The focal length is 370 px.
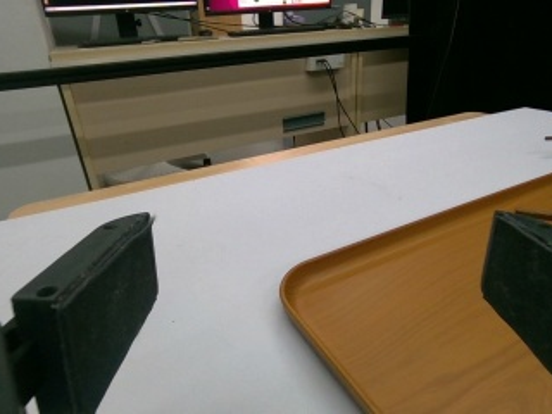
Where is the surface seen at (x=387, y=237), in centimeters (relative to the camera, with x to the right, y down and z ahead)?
(8.3, 2.2, 27.7)

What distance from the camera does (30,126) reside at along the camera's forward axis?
117.2 cm

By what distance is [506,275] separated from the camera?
8.8 centimetres

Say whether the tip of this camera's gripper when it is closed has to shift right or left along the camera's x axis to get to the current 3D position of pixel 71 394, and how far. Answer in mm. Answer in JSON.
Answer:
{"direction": "left", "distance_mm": 45}

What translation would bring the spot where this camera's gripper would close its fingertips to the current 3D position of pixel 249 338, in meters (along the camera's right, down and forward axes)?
(-0.026, 0.067, 0.095)

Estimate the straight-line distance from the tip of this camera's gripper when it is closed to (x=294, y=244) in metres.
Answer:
0.186

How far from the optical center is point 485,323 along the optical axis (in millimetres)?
204

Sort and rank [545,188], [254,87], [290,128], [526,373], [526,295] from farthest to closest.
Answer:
[290,128]
[254,87]
[545,188]
[526,373]
[526,295]

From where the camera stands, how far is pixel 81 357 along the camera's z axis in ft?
0.211

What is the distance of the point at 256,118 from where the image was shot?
4.991ft

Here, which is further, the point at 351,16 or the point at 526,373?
the point at 351,16

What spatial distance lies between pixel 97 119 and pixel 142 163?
214 millimetres

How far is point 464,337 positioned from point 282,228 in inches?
6.44

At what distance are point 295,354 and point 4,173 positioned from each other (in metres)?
1.338

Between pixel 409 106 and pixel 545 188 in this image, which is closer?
pixel 545 188

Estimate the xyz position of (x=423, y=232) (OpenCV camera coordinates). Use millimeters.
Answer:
(115, 20, 290)

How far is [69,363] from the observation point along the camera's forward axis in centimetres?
6.1

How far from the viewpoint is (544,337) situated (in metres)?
0.077

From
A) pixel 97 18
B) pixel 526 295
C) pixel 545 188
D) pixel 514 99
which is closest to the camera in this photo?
pixel 526 295

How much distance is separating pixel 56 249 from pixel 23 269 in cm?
3.1

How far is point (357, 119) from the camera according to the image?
1.715 m

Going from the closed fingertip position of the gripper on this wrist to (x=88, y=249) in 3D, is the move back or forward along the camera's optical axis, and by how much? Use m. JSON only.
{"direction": "back", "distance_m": 0.037}

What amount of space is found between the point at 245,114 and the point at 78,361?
4.882 ft

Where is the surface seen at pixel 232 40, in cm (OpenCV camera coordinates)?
(-15.9, -60.2, 134.3)

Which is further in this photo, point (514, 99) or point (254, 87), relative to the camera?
point (254, 87)

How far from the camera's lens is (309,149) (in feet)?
1.869

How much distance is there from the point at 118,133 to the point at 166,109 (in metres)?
0.191
